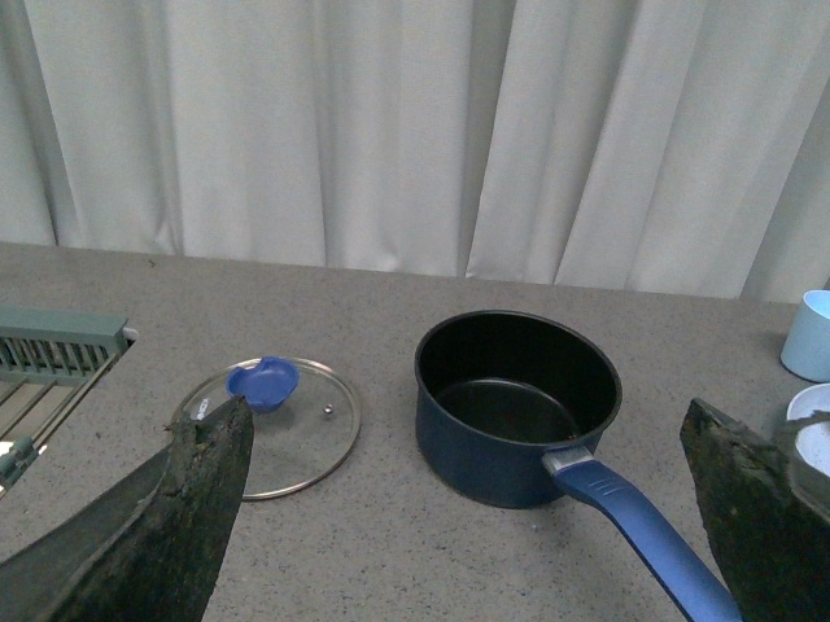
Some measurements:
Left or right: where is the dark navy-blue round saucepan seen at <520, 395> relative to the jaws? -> Right
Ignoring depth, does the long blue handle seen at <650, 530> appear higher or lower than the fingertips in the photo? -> Lower
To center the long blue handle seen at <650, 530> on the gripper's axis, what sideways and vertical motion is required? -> 12.3cm to the right and 18.1cm down
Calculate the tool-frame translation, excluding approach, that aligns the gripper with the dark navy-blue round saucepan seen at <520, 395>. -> 9.6cm to the right and 25.7cm down
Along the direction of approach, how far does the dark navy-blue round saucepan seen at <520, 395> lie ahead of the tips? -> 32.9cm
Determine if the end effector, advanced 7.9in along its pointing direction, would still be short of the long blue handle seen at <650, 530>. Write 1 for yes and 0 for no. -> 0
